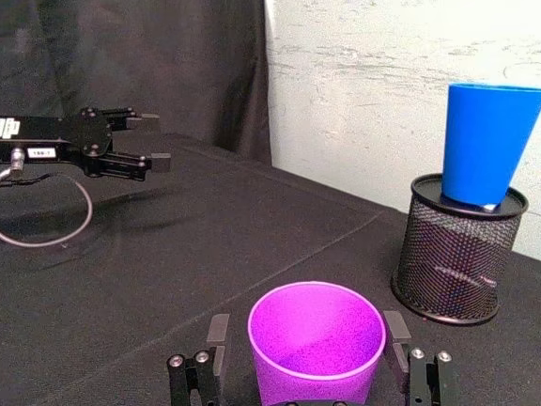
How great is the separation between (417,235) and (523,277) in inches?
5.83

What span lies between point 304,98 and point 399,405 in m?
0.81

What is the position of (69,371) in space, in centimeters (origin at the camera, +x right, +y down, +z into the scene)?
(-13.1, 11.0, 24.2)

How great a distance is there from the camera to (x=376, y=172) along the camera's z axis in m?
0.83

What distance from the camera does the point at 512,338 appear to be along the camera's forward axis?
0.27m

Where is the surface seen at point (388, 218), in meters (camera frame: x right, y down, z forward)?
(0.150, 0.020, 0.466)

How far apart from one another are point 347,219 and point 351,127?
43.9 centimetres

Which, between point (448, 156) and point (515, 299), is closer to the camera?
point (448, 156)

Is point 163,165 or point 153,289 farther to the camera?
point 163,165

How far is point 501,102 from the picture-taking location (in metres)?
0.23

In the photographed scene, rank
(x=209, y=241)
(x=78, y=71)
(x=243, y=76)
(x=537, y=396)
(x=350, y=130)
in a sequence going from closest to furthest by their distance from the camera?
1. (x=537, y=396)
2. (x=209, y=241)
3. (x=78, y=71)
4. (x=350, y=130)
5. (x=243, y=76)

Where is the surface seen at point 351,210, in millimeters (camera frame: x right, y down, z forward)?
(108, 9, 490)

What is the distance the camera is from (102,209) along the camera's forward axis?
0.48m

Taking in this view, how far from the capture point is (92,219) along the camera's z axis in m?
0.45

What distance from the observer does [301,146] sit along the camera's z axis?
3.240 feet

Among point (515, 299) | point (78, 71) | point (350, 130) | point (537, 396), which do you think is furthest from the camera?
point (350, 130)

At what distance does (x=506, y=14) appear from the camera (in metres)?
0.56

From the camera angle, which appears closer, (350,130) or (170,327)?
(170,327)

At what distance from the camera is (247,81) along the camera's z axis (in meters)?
0.96

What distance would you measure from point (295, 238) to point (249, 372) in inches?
7.57

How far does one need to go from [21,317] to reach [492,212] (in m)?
0.36

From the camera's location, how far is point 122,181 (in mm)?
568

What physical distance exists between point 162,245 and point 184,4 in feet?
2.12
